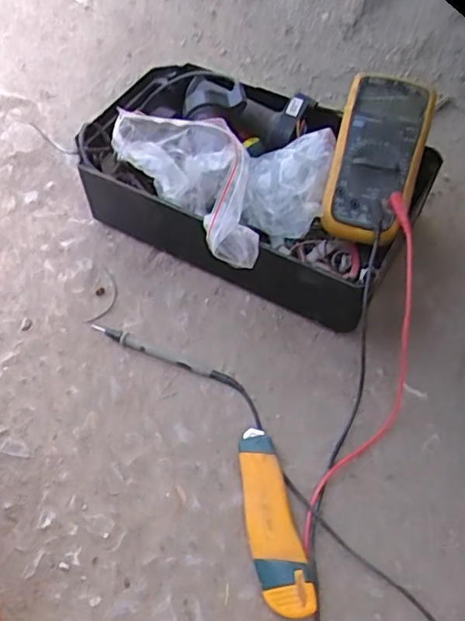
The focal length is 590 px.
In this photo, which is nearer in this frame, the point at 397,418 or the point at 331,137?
the point at 397,418

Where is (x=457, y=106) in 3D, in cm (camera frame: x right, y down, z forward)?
(32.2, -29.0, 84.4)

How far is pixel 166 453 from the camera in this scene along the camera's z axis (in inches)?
20.46

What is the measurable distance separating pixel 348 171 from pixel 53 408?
0.367 metres

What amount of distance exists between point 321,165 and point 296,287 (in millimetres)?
144

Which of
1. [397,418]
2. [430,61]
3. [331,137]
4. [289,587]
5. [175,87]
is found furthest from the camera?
[430,61]

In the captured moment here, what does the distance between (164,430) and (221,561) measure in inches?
4.92

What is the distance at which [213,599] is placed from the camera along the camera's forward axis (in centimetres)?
45.1

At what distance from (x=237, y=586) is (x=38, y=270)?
38.3 cm

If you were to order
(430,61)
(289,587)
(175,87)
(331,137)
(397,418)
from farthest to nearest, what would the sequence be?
1. (430,61)
2. (175,87)
3. (331,137)
4. (397,418)
5. (289,587)

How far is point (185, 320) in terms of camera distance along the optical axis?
0.595m

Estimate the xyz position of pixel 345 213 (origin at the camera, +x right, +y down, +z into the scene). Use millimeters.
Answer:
(109, -94, 570)

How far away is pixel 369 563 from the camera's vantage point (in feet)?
1.521

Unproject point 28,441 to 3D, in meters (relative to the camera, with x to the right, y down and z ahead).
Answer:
(-0.183, 0.118, 0.526)

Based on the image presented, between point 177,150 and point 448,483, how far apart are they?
39.6cm

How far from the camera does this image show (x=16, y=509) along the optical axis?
48.9cm

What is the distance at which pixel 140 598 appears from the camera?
1.478ft

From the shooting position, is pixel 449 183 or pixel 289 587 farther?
pixel 449 183

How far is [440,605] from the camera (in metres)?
0.446

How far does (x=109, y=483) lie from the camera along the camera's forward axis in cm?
50.3

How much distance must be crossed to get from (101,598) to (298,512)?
17.0 cm

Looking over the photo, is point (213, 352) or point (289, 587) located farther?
point (213, 352)

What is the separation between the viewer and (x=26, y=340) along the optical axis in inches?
23.16
